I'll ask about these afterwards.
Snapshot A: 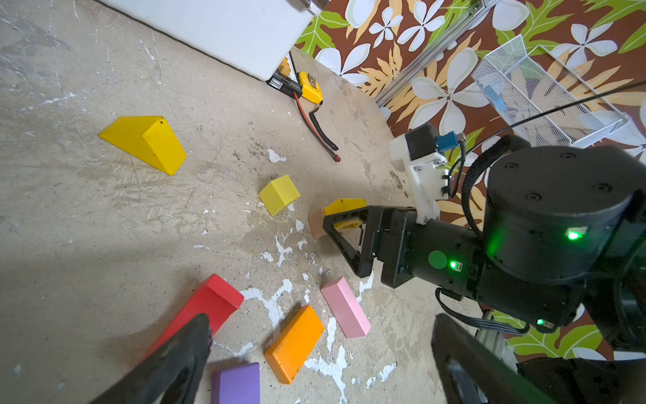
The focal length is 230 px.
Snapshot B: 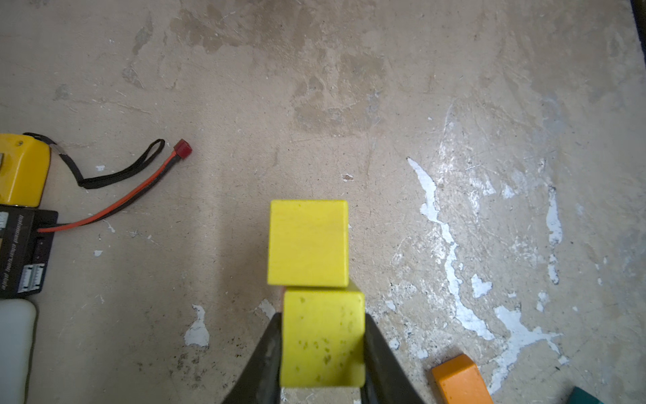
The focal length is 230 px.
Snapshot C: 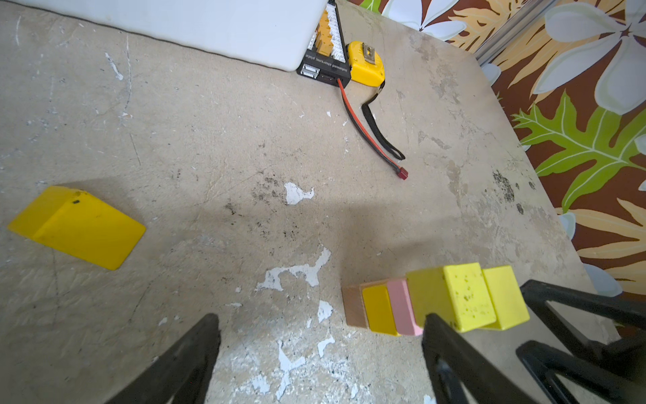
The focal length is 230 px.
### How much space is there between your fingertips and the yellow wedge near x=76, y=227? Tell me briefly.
The fingertips are 0.140m from the yellow wedge near x=76, y=227.

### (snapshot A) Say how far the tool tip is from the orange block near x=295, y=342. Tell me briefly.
Roughly 0.132m.

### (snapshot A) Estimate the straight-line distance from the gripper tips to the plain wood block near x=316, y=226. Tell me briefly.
Distance is 0.195m.

